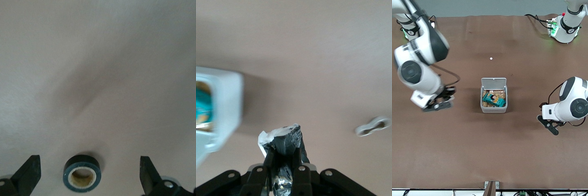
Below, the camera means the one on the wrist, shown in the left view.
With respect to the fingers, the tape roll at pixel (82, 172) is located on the left.
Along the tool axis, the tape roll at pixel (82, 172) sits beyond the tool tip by 7.9 cm.
